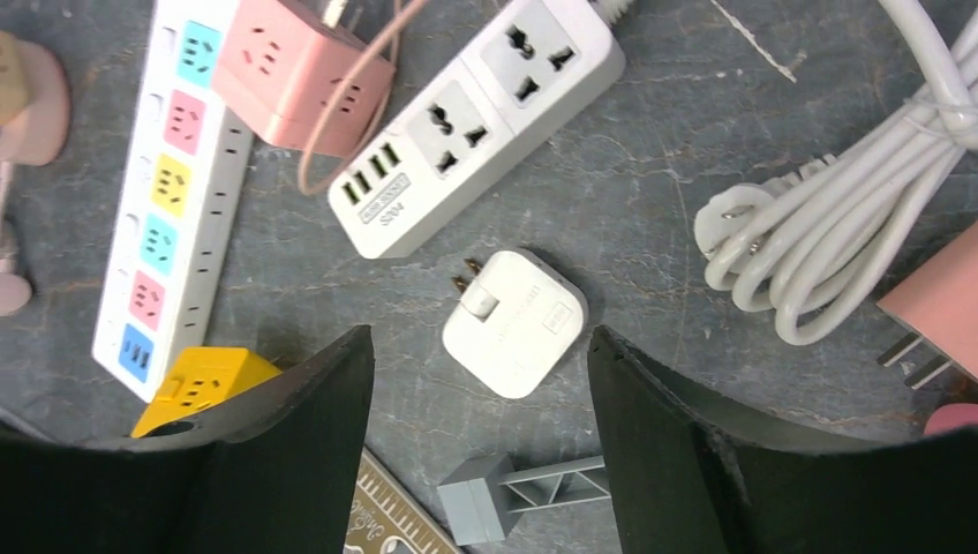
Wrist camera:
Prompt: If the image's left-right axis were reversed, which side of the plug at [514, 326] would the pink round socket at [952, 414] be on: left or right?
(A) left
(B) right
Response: A

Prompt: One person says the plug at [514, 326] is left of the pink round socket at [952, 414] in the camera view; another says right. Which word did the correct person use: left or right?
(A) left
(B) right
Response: A

